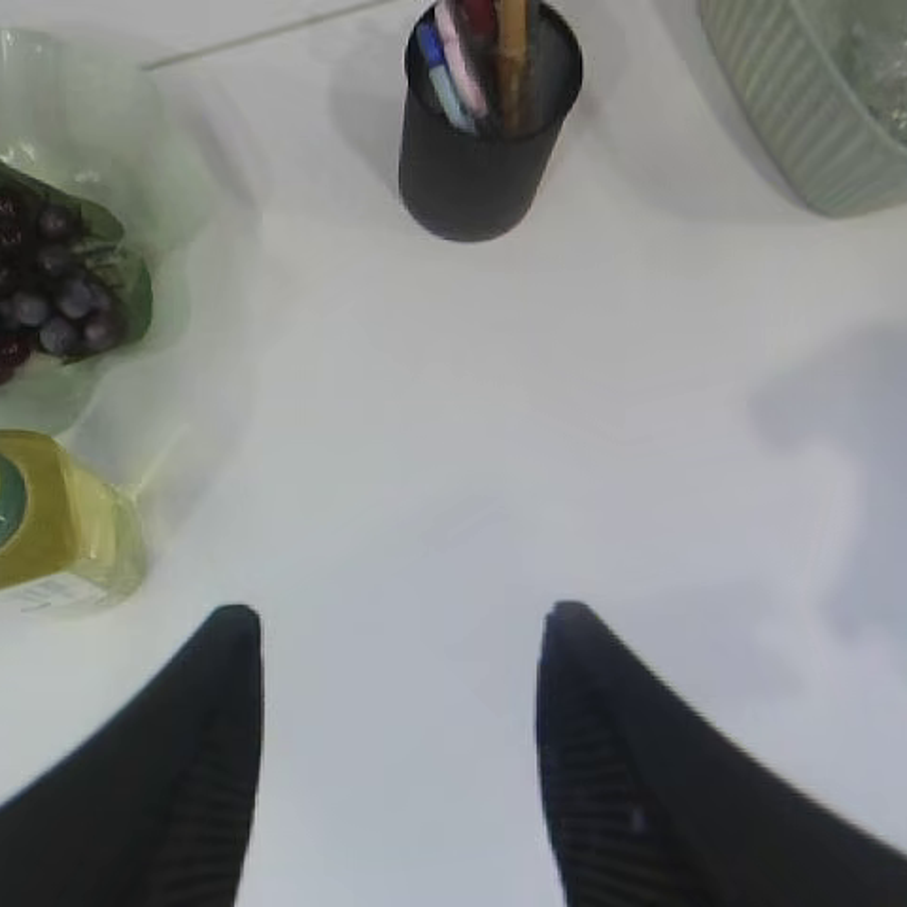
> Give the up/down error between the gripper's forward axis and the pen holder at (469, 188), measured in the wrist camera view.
Up: 0.017 meters
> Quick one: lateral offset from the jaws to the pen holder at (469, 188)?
Right: 0.038 meters
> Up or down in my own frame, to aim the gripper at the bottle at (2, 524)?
Down
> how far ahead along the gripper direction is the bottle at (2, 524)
0.184 meters
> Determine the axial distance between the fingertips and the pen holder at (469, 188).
0.373 meters
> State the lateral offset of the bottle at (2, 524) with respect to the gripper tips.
Left: 0.133 meters
